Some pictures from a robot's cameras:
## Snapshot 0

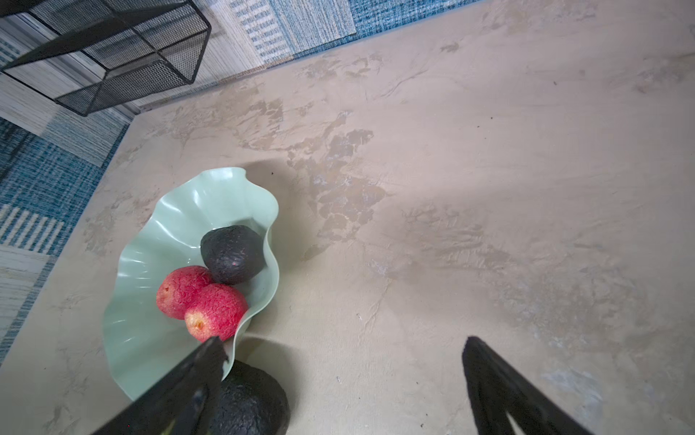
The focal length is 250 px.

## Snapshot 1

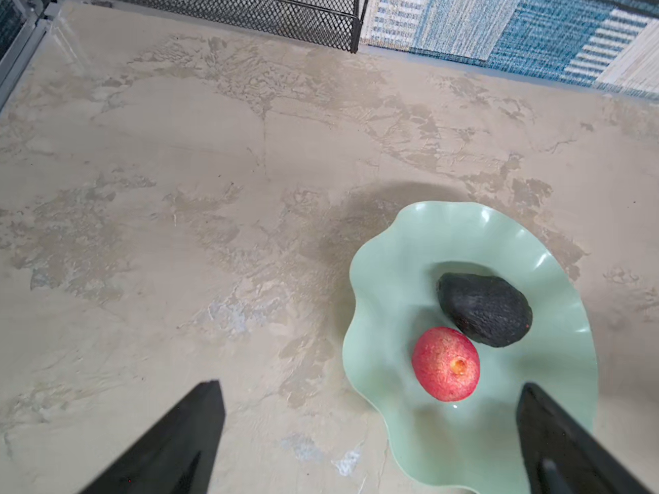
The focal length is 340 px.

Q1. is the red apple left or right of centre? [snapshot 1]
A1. Right.

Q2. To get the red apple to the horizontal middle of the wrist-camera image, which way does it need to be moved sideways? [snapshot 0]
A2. Right.

